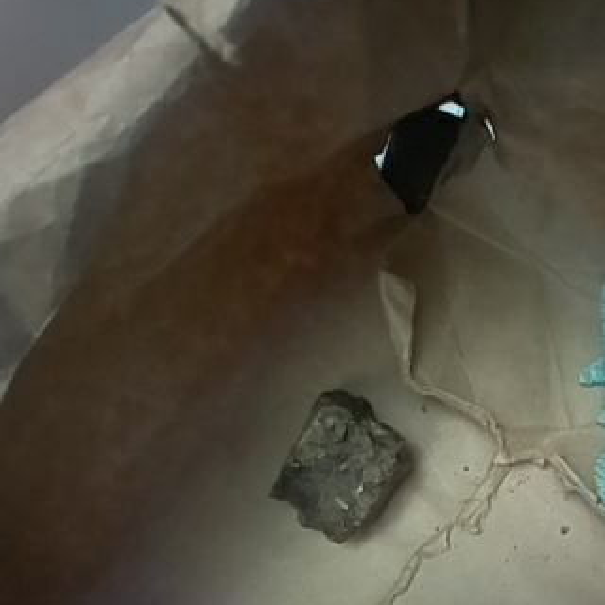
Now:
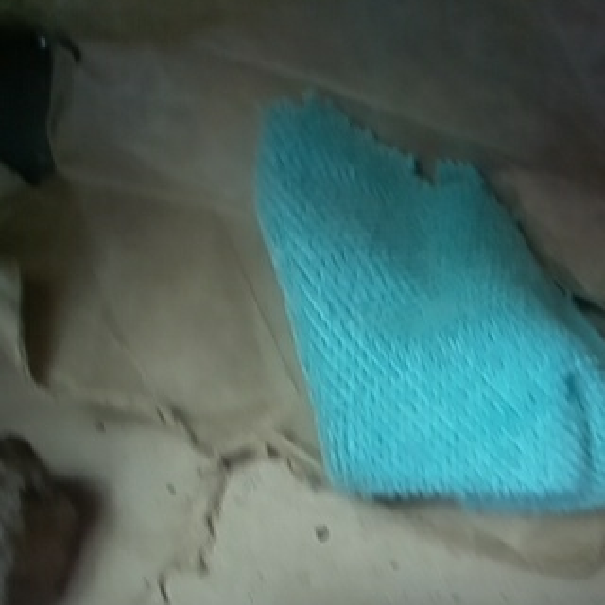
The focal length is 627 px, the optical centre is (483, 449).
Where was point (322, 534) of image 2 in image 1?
[564, 530]
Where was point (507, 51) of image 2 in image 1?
out of view
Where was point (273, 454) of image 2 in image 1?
[546, 466]
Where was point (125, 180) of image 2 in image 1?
[482, 232]
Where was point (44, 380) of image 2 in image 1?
[413, 375]
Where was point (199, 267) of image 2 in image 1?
[521, 312]
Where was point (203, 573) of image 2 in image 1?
[477, 533]
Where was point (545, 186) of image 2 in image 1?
out of view
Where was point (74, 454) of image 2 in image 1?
[402, 423]
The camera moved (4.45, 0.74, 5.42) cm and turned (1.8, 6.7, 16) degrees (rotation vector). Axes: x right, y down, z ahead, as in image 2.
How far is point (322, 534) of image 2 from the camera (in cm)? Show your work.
Match in image 1: (564, 530)
Lens distortion: small
With the camera's turn undone = (564, 530) rotated by (-1.8, -6.7, -16) degrees = (513, 534)
Parallax in x = 513 − 322 = 191 px
Pixels from centre = 513 − 483 = 30 px
Depth = (focal length × move right − pixels from centre × move ahead) / parallax = (627 × 4.45 − 30 × 5.42) / 191 = (2790.15 − 162.6) / 191 = 2627.55 / 191 = 13.8 cm
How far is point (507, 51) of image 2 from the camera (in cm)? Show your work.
Match in image 1: out of view, so can't triangulate
Estimated depth ≈ 11.2 cm
